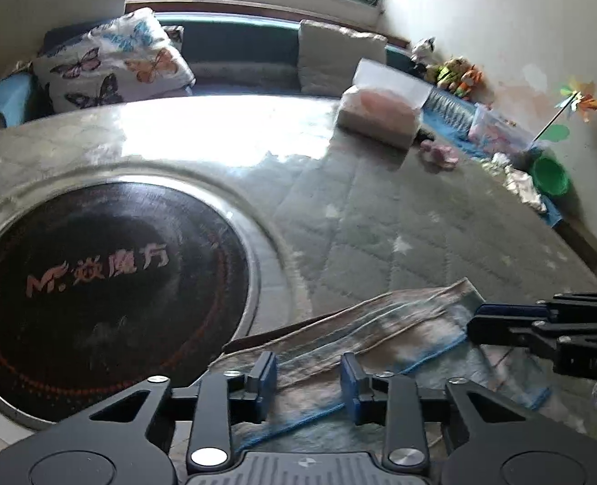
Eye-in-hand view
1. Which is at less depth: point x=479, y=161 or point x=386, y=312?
point x=386, y=312
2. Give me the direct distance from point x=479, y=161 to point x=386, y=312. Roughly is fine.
1.6 metres
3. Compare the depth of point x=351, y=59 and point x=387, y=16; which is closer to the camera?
point x=351, y=59
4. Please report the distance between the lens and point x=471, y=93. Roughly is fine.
1.9 metres
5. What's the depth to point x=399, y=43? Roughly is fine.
2.3 metres
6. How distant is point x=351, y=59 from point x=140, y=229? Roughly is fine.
1.9 metres
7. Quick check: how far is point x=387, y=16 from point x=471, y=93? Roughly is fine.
1.1 metres
